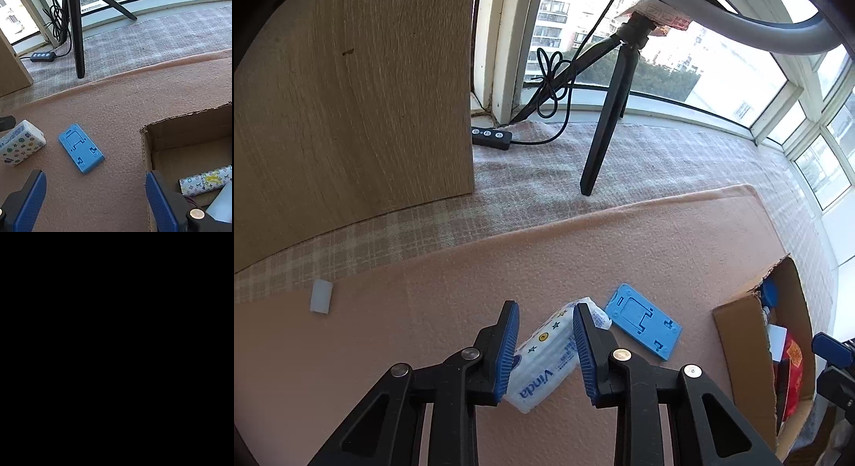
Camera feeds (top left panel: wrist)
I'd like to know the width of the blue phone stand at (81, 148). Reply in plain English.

The physical width of the blue phone stand at (81, 148) comes out to 1.5 in.

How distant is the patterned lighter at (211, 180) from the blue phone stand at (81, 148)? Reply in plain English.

Between the blue phone stand at (81, 148) and the patterned lighter at (211, 180), the distance is 6.9 in.

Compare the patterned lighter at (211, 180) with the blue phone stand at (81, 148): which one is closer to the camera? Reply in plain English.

Of the blue phone stand at (81, 148) and the patterned lighter at (211, 180), the one nearer the lens is the patterned lighter.

